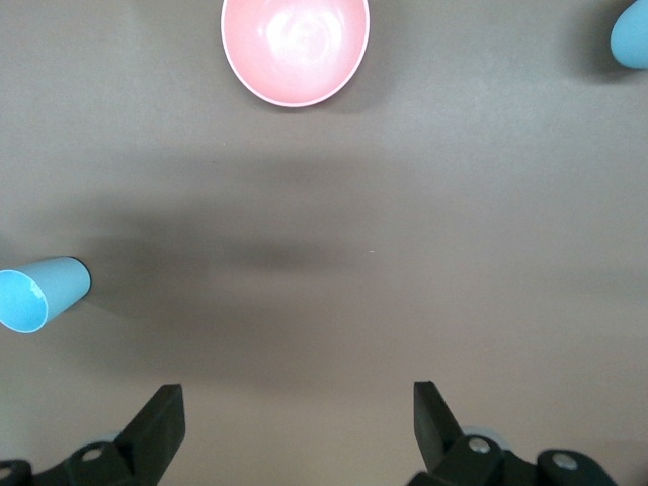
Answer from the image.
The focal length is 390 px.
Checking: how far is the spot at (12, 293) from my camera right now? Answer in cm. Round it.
47 cm
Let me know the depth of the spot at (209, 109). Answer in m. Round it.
0.43 m
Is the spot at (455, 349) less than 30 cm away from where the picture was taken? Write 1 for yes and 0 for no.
0
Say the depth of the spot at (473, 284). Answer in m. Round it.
0.44 m
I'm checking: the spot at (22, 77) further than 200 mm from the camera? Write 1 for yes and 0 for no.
1
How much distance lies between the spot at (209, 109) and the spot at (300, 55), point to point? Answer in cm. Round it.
12 cm
